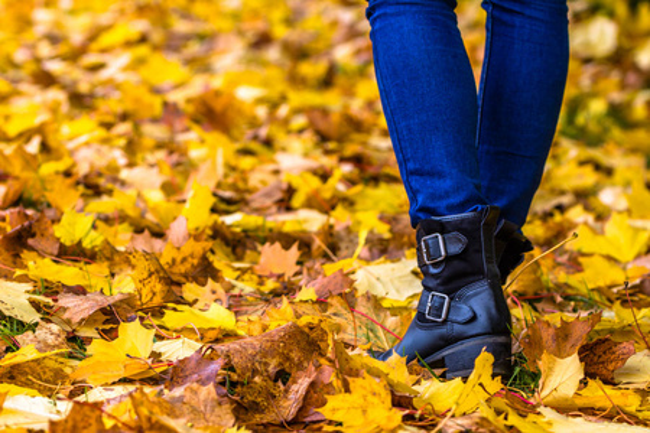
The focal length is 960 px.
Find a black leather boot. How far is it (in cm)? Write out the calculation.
Pixel: (458, 296)
Endpoints: (455, 375), (462, 214)
Size in pixels = sqrt((462 - 455)^2 + (375 - 214)^2) = 161 px
Physical size ≈ 18.5 cm
Depth = focal length * physical size / size in pixels = 960 * 18.5 / 161 = 110.3 cm
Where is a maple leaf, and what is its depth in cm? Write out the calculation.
Pixel: (117, 355)
Endpoints: (72, 378), (153, 334)
Size in pixels = sqrt((153 - 72)^2 + (378 - 334)^2) = 92 px
Physical size ≈ 10.4 cm
Depth = focal length * physical size / size in pixels = 960 * 10.4 / 92 = 108.5 cm
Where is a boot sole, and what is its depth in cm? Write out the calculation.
Pixel: (471, 352)
Endpoints: (421, 362), (510, 352)
Size in pixels = sqrt((510 - 421)^2 + (362 - 352)^2) = 90 px
Physical size ≈ 10.3 cm
Depth = focal length * physical size / size in pixels = 960 * 10.3 / 90 = 109.9 cm
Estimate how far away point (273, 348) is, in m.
1.09
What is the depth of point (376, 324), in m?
1.21
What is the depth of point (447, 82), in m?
1.08
